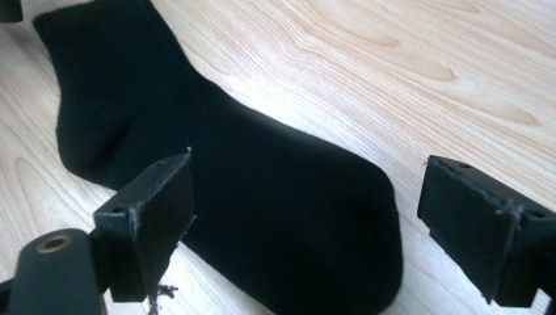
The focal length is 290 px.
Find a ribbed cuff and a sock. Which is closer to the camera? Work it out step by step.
Ribbed cuff: at (114, 49), depth ≈ 19.3 cm
Sock: at (294, 230), depth ≈ 13.8 cm
Compare the depths: 13.8 < 19.3
Closer to the camera: sock
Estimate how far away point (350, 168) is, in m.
0.147
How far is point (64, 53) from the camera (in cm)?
19.4
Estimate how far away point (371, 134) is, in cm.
16.3
